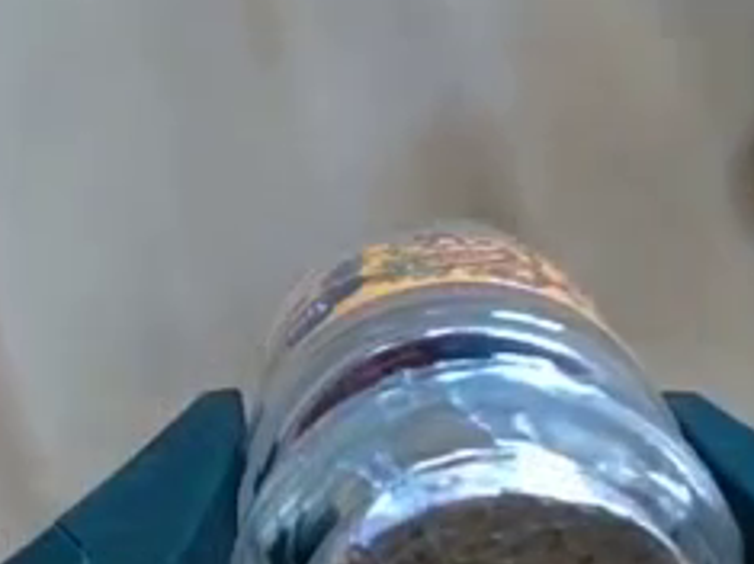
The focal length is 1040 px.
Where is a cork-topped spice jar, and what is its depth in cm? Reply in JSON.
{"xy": [489, 559], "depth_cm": 6.7}
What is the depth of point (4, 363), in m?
0.244
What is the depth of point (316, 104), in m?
0.256
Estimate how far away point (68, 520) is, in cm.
7.6
